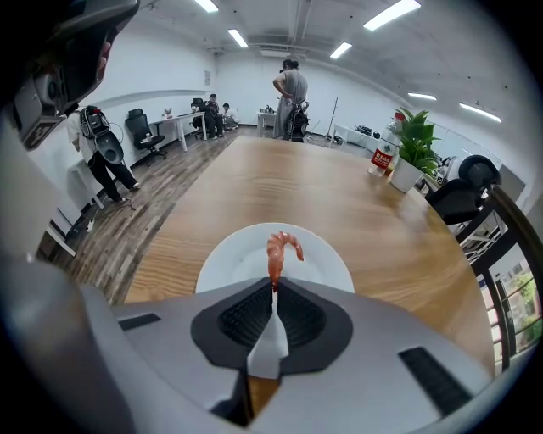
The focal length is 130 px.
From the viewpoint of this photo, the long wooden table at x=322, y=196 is 25.4 cm away.
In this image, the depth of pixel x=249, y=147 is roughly 42.1 cm.
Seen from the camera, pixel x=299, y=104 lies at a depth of 153.2 cm.
